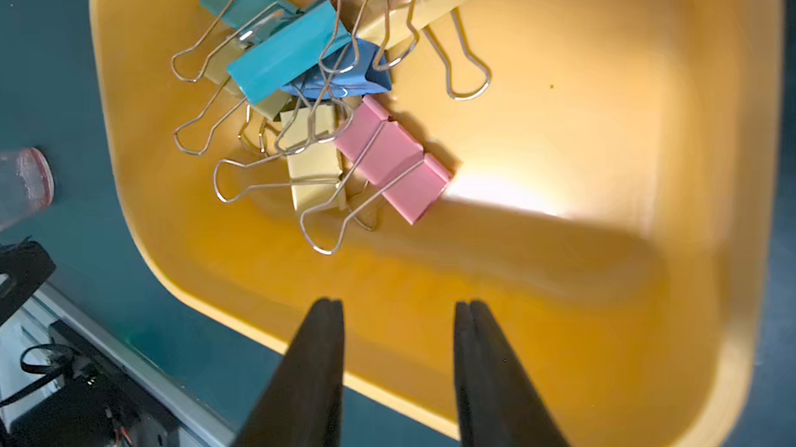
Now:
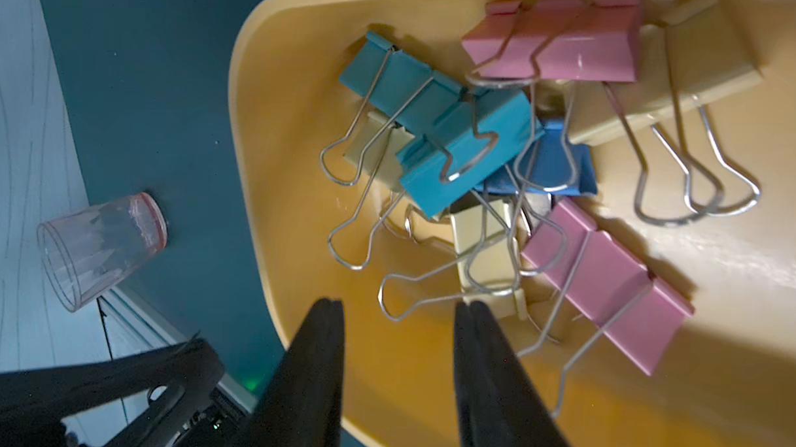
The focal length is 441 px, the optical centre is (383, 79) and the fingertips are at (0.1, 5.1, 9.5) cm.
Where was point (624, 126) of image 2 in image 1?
[410, 32]
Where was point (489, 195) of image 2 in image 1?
[314, 98]
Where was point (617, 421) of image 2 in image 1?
[399, 280]
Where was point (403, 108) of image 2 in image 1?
[248, 24]
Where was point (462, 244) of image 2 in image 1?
[291, 139]
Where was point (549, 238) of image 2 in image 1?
[354, 129]
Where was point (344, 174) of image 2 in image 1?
[189, 73]
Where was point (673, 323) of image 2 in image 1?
[436, 188]
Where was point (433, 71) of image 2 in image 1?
out of view
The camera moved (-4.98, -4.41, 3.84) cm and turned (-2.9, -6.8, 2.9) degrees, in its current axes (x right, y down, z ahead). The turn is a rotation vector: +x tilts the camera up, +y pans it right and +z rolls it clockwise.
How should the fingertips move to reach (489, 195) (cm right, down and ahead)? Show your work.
Same point in image 1: (314, 98)
Lens distortion: small
With the camera's turn undone = (314, 98) rotated by (2.9, 6.8, -2.9) degrees = (367, 78)
Shift in x = 367 − 489 = -122 px
Pixels from centre = 367 − 383 = -16 px
Depth = (focal length × move right − pixels from centre × move ahead) / shift = (441 × (-4.98) − (-16) × 3.84) / (-122) = (-2196.18 − (-61.44)) / (-122) = -2134.74 / (-122) = 17.5 cm
Right of the camera ≈ 4.2 cm
Down from the camera ≈ 4.3 cm
From the fingertips = (right, down, depth) − fingertips = (4.2, 4.3, 17.5) − (0.1, 5.1, 9.5) = (4.1, -0.8, 8.0) cm
If I closed now, would that point be between the fingertips? no
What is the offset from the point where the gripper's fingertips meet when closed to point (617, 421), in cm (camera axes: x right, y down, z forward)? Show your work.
Same point in image 1: (399, 280)
Lens distortion: small
With the camera's turn undone = (399, 280) rotated by (2.9, 6.8, -2.9) degrees = (461, 254)
Shift in y = 254 − 421 = -167 px
Pixels from centre = 254 − 79 = 175 px
Depth = (focal length × move down − pixels from centre × move ahead) / shift = (441 × (-4.41) − 175 × 3.84) / (-167) = (-1944.81 − 672) / (-167) = -2616.81 / (-167) = 15.7 cm
Right of the camera ≈ 8.4 cm
Down from the camera ≈ 11.4 cm
From the fingertips = (right, down, depth) − fingertips = (8.4, 11.4, 15.7) − (0.1, 5.1, 9.5) = (8.3, 6.3, 6.2) cm
If I closed now, would that point be between the fingertips? no
